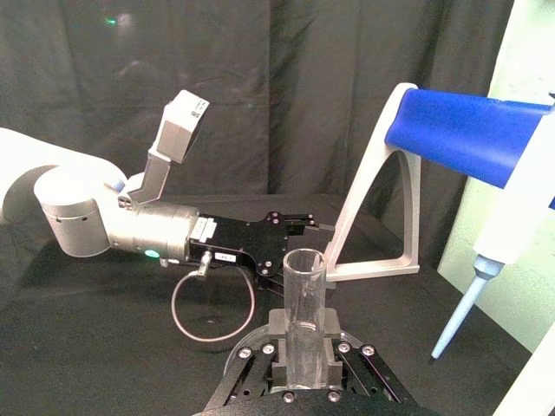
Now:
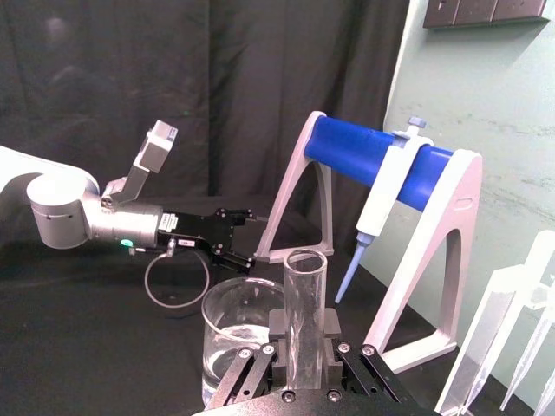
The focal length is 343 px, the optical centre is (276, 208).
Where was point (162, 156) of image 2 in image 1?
[184, 139]
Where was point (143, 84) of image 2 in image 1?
[196, 68]
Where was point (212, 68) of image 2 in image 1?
[274, 46]
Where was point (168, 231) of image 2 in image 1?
[202, 242]
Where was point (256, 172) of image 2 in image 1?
[323, 167]
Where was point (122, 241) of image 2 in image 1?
[146, 251]
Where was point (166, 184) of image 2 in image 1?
[221, 180]
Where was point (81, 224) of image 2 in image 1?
[100, 229]
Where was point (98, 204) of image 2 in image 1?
[116, 205]
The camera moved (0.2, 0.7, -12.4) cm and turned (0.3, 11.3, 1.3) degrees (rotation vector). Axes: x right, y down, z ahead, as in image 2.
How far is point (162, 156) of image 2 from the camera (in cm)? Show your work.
In image 1: (184, 139)
Lens distortion: small
Without the rotation = (184, 139) rotated by (-0.3, -11.3, -1.3) degrees = (105, 139)
Shift in x = 105 - 162 = -57 px
Pixels from centre = 105 - 276 = -171 px
Depth = (focal length * move right - pixels from centre * move ahead) / shift = (343 * 0.2 - (-171) * (-12.4)) / (-57) = (68.6 - 2120.4) / (-57) = -2051.8 / (-57) = 36.0 cm
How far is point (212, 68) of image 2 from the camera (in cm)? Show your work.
In image 1: (274, 46)
Lens distortion: small
Without the rotation = (274, 46) rotated by (-0.3, -11.3, -1.3) degrees = (202, 46)
Shift in y = 46 - 68 = -22 px
Pixels from centre = 46 - 208 = -162 px
Depth = (focal length * move down - pixels from centre * move ahead) / shift = (343 * 0.7 - (-162) * (-12.4)) / (-22) = (240.1 - 2008.8) / (-22) = -1768.7 / (-22) = 80.4 cm
